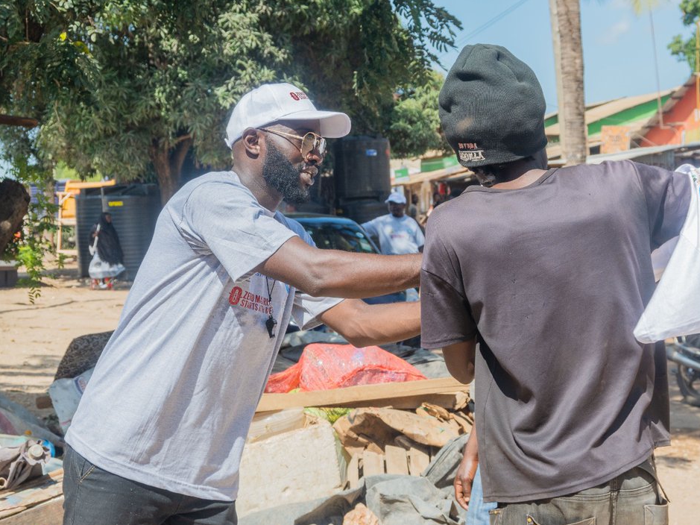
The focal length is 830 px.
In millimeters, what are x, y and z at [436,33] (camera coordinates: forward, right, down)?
(11917, 1244, -3287)

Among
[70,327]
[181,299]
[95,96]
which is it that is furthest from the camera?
[70,327]

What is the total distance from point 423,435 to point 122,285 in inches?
626

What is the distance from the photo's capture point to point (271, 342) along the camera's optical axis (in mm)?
2489

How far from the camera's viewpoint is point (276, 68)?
1377 cm

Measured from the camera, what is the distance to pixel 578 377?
1829 millimetres

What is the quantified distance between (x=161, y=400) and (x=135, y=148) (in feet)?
44.2

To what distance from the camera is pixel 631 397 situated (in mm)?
1871

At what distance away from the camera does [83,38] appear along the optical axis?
22.1 feet

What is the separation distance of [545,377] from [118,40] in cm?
973

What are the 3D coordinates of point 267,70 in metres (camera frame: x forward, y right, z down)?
(13.14, -1.30, -3.04)

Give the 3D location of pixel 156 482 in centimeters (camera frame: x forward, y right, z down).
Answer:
(230, -53, 60)

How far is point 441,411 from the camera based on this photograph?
5.34m

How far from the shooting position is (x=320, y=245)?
892 cm

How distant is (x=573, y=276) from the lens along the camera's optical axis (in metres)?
1.83

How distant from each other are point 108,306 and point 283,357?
34.0 ft

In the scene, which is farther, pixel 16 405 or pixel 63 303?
pixel 63 303

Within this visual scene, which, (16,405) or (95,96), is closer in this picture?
(16,405)

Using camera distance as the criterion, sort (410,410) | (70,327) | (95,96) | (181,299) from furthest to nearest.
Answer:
1. (70,327)
2. (95,96)
3. (410,410)
4. (181,299)

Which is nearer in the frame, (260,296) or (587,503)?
(587,503)

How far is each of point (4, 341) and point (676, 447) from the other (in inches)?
366

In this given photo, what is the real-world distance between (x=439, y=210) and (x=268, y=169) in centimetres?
75

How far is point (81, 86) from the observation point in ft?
20.2
